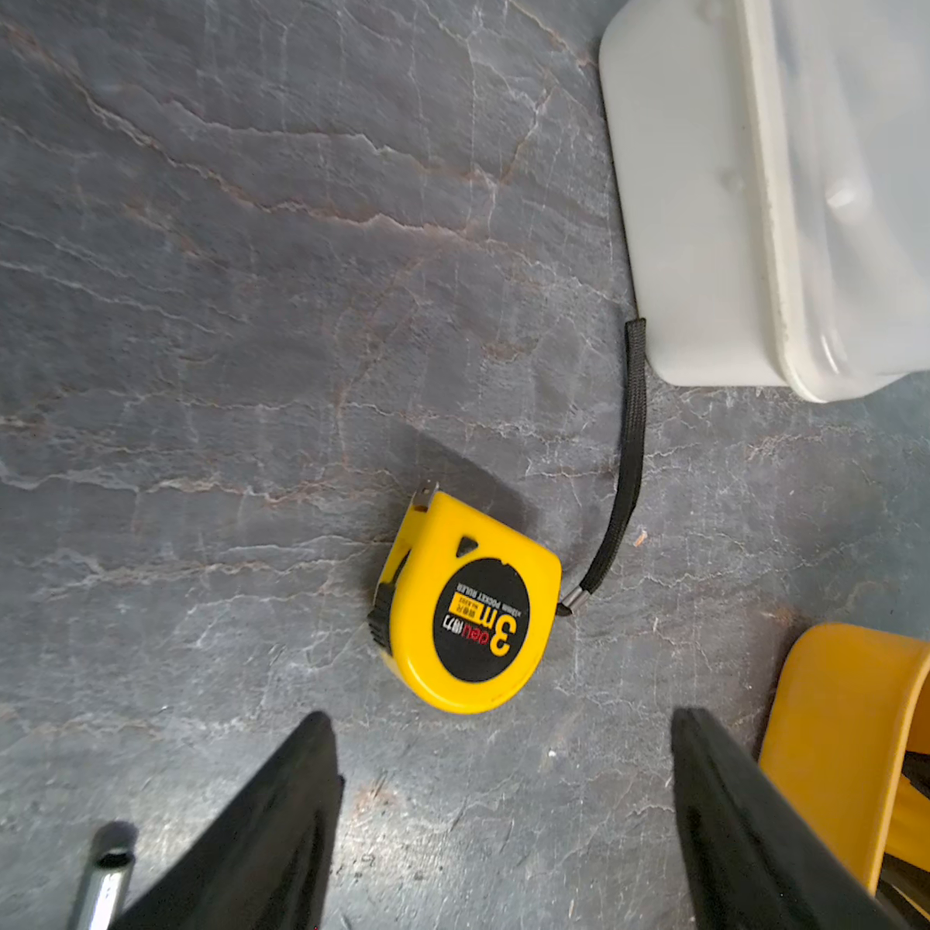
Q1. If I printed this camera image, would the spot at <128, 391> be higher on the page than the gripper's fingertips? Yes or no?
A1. Yes.

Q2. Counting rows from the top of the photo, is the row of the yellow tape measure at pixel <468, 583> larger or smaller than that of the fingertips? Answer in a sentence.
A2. The row number is smaller for the yellow tape measure at pixel <468, 583>.

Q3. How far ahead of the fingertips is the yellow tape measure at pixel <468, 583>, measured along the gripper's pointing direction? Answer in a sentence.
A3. The forward offset of the yellow tape measure at pixel <468, 583> from the gripper's fingertips along the gripper's pointing direction is 5.9 centimetres.

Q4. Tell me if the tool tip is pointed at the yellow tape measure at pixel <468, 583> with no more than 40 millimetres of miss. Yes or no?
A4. yes

